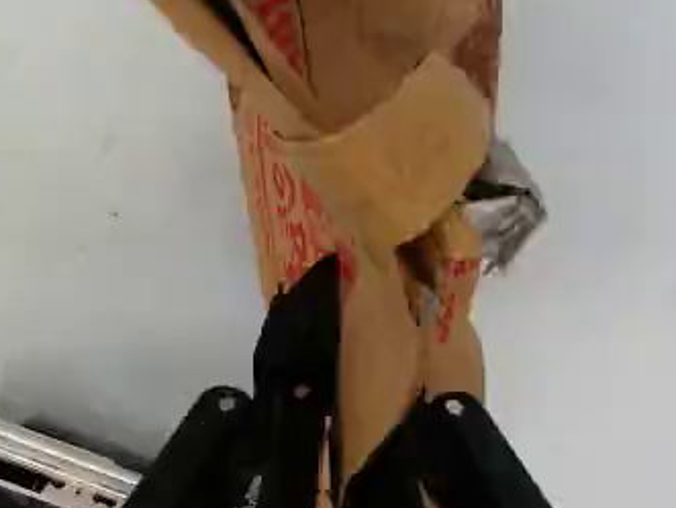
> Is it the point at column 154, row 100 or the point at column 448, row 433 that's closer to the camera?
the point at column 448, row 433
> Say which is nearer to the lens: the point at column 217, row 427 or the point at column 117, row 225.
the point at column 217, row 427
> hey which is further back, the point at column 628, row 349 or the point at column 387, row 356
the point at column 628, row 349
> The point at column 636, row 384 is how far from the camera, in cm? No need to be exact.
49 cm
